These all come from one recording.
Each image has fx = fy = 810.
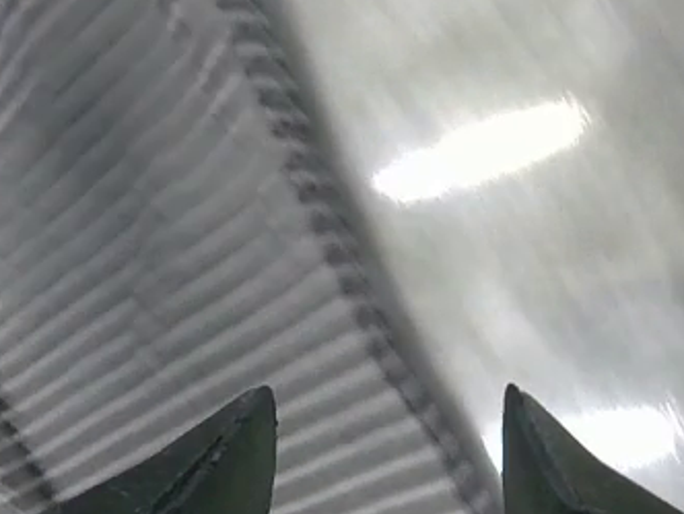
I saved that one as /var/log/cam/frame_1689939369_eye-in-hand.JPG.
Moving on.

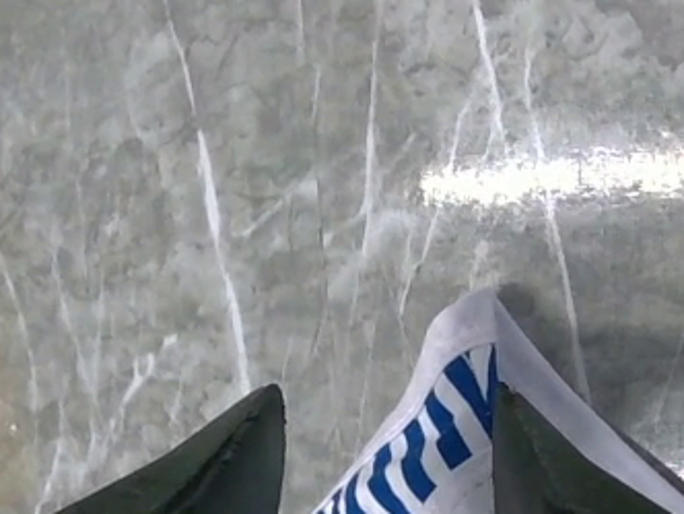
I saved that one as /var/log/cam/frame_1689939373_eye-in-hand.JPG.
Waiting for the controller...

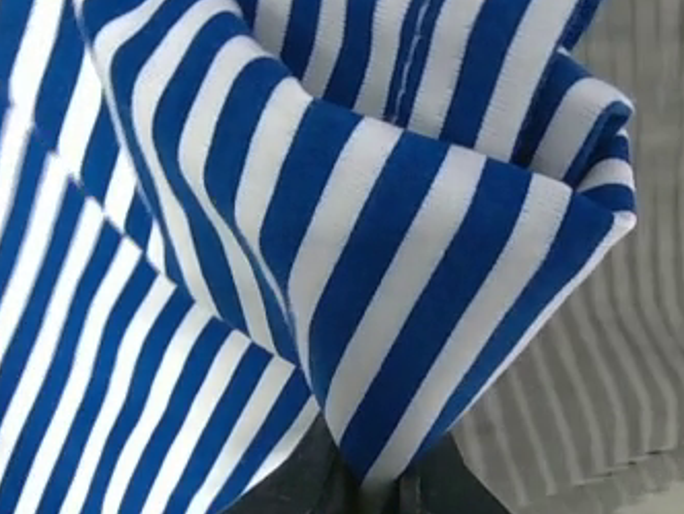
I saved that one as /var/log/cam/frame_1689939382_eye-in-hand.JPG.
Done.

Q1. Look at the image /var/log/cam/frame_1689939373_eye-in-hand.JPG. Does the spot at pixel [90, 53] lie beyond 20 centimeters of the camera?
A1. Yes.

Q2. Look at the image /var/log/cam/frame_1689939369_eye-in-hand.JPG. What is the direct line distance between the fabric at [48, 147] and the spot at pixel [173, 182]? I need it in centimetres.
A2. 5.6

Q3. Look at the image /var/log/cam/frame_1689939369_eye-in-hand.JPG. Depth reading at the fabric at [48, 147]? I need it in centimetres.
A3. 29.4

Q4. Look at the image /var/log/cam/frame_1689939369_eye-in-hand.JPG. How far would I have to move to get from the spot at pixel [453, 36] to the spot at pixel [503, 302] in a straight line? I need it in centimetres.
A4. 7.1

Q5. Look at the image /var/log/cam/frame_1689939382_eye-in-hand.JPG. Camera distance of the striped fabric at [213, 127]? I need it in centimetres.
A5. 12.3

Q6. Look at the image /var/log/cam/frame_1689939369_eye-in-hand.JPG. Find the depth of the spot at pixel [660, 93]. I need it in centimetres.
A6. 18.9

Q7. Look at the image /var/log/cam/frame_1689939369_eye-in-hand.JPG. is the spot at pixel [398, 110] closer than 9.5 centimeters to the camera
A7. No.

